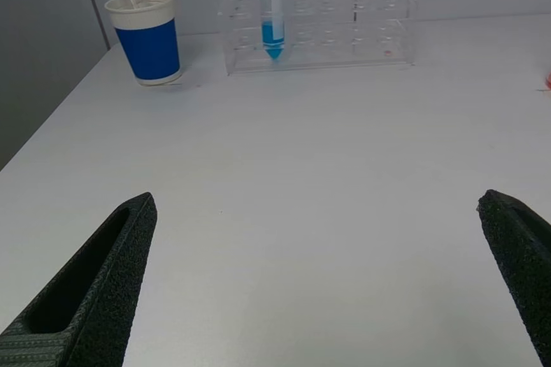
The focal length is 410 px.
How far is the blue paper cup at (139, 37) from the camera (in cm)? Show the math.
Actual size ≈ 6.8 cm
Opposite edges: (119, 40), (176, 33)
Size in pixels = √((176 - 119)² + (40 - 33)²) = 57 px
Depth = focal length · actual size / size in pixels = 410 · 6.8 / 57 = 48.9 cm
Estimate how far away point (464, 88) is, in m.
0.458
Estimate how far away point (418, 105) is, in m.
0.434
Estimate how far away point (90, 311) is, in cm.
7.9
